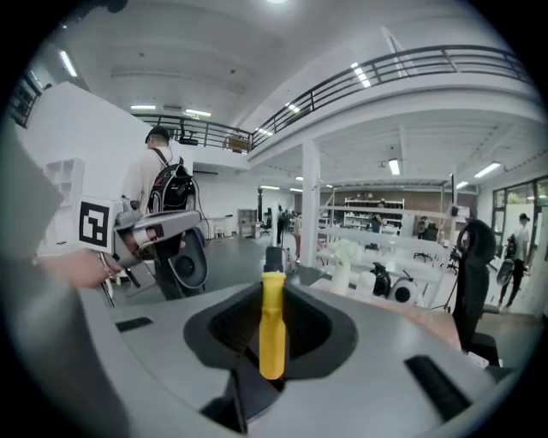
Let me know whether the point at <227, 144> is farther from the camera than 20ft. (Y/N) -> N
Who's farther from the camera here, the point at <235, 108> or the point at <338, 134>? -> the point at <235, 108>
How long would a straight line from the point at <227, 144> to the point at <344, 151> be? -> 11.4ft
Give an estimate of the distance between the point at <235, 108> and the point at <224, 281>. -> 22.1ft
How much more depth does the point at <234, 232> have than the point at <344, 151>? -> 7.6ft
